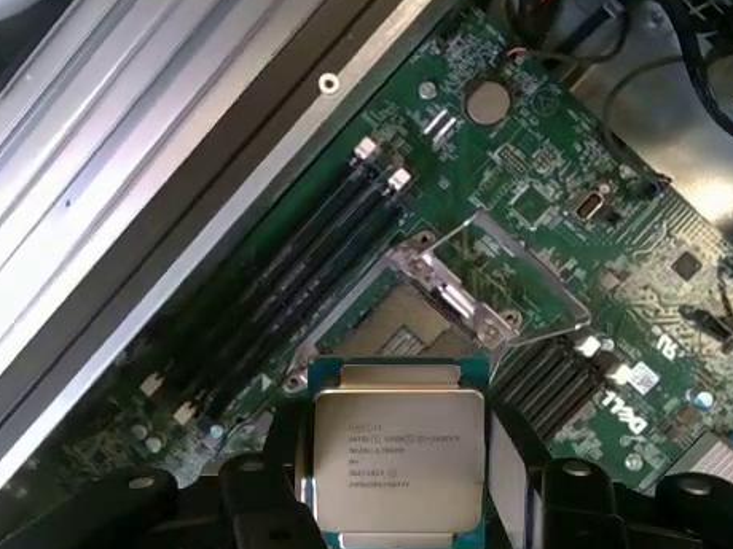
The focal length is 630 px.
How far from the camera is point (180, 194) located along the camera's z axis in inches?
5.66

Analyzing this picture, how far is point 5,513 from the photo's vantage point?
0.229 metres

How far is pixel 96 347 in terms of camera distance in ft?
0.488

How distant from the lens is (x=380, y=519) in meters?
0.141

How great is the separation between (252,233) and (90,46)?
0.130 m

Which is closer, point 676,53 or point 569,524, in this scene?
point 569,524

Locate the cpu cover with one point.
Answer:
[459,298]

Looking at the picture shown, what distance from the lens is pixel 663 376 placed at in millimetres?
305

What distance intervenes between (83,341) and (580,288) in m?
0.227

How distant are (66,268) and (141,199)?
55 millimetres

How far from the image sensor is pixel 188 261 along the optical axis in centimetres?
14.7

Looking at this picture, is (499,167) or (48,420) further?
(499,167)

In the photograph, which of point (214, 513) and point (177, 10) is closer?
point (214, 513)

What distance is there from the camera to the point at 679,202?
294mm

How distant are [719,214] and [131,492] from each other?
0.996ft

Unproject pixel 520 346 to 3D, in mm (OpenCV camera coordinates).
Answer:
(73, 34, 302)

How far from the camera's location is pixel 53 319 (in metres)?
0.148

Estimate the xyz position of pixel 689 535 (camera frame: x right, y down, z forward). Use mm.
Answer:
(49, 40, 98)
